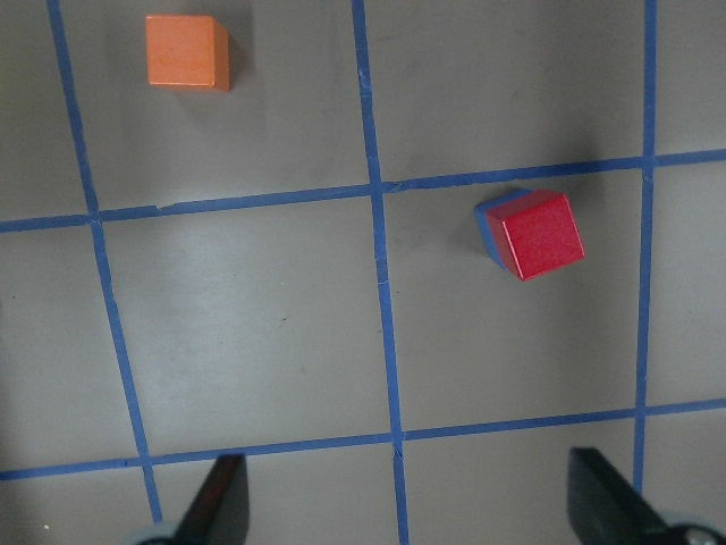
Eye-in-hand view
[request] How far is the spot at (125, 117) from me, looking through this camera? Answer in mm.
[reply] ~438 mm
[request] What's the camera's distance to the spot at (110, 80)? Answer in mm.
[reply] ~431 mm
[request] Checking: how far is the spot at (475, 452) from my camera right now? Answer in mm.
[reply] ~516 mm
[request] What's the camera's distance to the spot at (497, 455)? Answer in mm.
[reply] ~517 mm
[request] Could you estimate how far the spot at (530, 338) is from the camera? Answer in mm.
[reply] ~490 mm
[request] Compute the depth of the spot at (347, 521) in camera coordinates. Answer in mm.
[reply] ~531 mm
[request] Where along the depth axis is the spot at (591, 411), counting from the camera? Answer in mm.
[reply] ~509 mm
